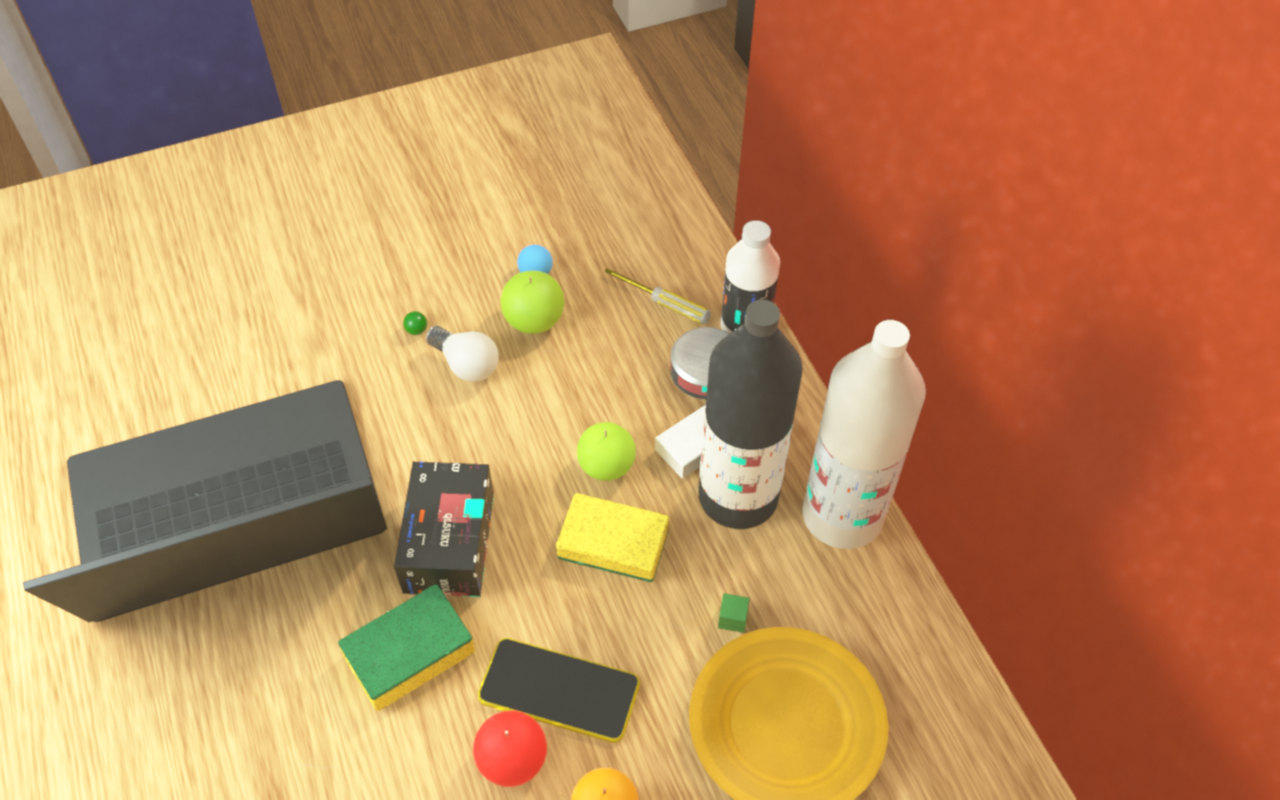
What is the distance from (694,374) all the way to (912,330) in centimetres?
45.6

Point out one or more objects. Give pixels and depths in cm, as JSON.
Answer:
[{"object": "screwdriver", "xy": [670, 300], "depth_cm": 150.8}, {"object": "sponge", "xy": [613, 537], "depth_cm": 130.9}]

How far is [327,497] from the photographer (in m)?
1.15

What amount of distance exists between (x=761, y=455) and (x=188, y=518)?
2.004 ft

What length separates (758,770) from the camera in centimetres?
119.2

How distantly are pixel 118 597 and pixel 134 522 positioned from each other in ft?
0.44

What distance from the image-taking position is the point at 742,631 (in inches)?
50.24

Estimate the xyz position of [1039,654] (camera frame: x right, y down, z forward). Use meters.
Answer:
(0.535, 0.341, 1.689)

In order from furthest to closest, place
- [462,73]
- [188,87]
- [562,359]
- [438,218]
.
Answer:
[188,87]
[462,73]
[438,218]
[562,359]

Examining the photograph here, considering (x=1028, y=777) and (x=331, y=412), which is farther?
(x=331, y=412)

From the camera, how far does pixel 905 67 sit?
154.2 cm

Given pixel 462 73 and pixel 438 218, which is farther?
pixel 462 73

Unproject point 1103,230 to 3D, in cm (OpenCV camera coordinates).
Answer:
(46.7, -17.1, 127.1)

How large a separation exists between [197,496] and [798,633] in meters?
0.65

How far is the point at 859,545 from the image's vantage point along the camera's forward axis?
133.4 cm

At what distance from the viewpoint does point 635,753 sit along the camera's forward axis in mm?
1206

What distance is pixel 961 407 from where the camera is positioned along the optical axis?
5.511 feet

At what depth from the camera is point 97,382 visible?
145.6 cm
